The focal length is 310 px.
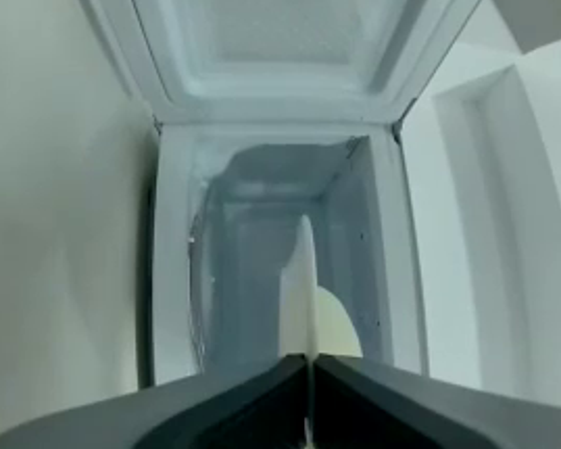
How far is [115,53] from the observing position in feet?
0.65

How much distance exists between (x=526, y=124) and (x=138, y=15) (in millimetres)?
787

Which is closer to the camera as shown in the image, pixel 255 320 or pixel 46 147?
pixel 46 147

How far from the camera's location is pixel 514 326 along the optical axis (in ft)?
2.02

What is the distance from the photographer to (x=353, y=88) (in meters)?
0.25

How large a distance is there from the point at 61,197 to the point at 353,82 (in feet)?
0.75

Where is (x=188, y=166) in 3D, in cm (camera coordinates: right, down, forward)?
(-8.5, -5.3, 28.2)

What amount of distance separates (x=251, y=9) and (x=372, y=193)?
198 millimetres

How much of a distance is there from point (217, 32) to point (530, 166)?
733mm

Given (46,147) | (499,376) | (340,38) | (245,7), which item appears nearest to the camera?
(46,147)

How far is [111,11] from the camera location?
16.7 centimetres

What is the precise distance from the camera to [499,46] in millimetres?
556

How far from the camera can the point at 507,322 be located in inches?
24.32

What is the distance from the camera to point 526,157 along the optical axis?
0.59 meters

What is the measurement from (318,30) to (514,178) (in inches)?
28.06

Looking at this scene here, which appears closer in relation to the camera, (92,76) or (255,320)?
(92,76)

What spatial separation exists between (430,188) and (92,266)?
67.7 centimetres

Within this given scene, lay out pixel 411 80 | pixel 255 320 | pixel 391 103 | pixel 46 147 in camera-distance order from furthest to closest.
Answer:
1. pixel 255 320
2. pixel 391 103
3. pixel 411 80
4. pixel 46 147

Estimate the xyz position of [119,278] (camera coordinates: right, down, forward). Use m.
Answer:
(-0.133, 0.046, 0.250)

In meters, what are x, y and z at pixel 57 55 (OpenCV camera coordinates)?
(-0.132, -0.095, 0.150)

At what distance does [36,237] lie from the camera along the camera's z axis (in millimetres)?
151

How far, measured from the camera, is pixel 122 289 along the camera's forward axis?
0.835 ft

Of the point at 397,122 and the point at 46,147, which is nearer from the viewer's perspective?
the point at 46,147
